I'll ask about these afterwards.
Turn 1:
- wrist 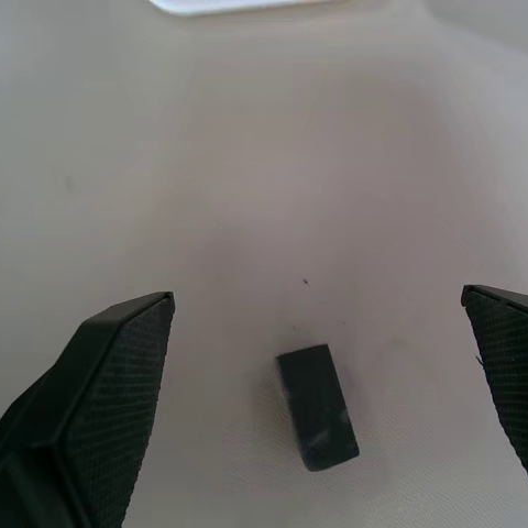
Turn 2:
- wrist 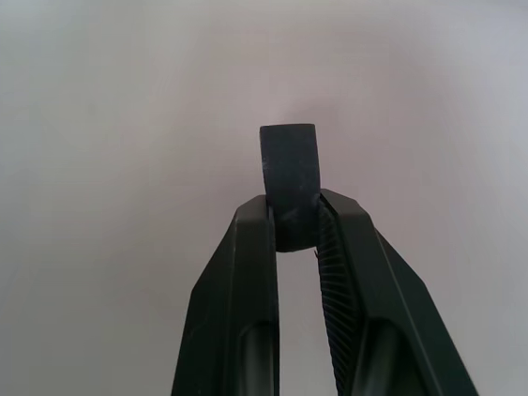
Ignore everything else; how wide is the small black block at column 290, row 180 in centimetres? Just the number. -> 1.3
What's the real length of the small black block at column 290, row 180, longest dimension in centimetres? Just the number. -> 3.1
